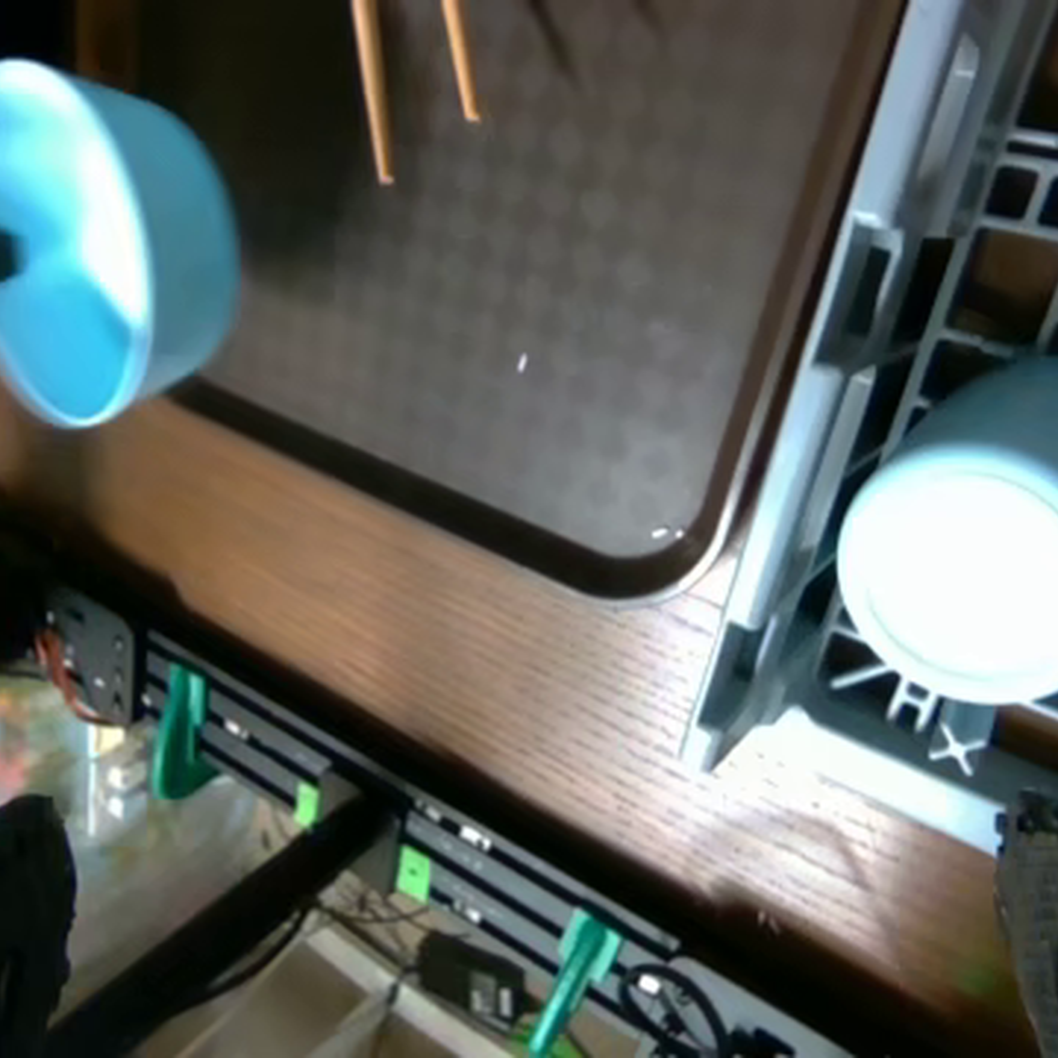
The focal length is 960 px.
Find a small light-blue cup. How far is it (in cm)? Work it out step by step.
Position in the image: (116, 189)
Opposite edges: (64, 76), (131, 404)
Apparent size = √((131 − 64)² + (404 − 76)²) = 335 px
Actual size ≈ 10.3 cm
Depth = focal length × actual size / apparent size = 960 × 10.3 / 335 = 29.5 cm
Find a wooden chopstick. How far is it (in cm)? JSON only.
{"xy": [383, 163], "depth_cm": 27.8}
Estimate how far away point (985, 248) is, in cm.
26.3
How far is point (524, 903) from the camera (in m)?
0.406
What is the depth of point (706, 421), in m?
0.322
